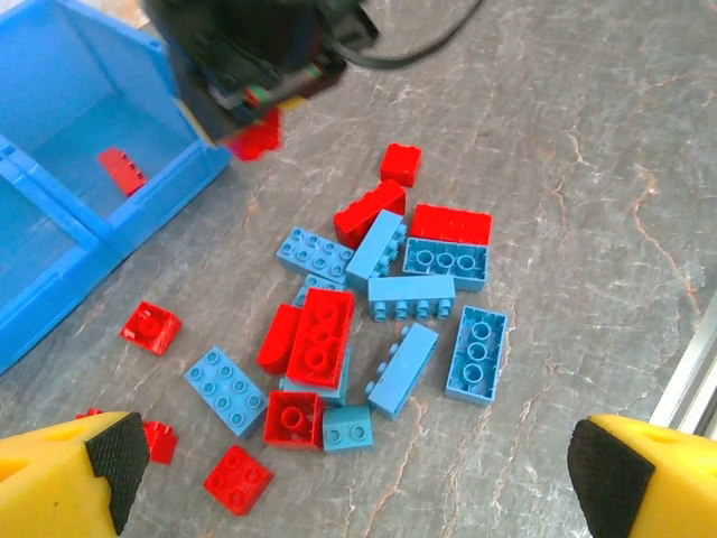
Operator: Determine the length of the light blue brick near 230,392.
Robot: 7 centimeters
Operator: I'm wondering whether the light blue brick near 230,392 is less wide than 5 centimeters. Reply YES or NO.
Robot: YES
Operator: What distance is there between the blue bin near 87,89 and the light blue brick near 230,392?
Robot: 40 centimeters
